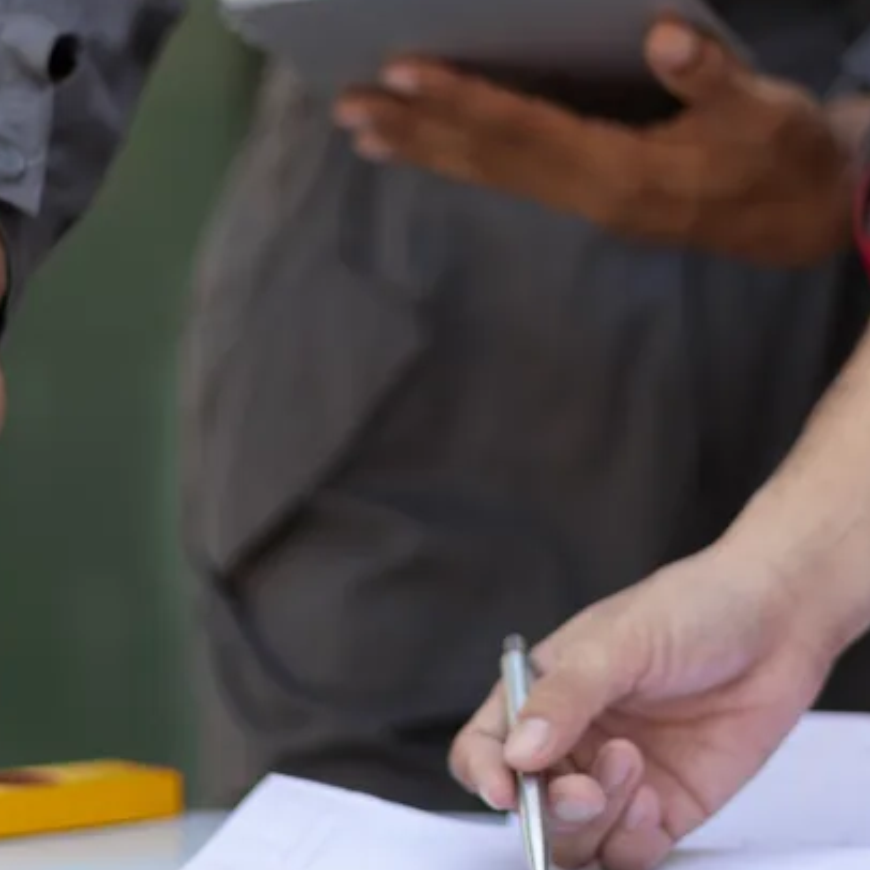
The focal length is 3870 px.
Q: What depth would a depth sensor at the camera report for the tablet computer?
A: 6.1 ft
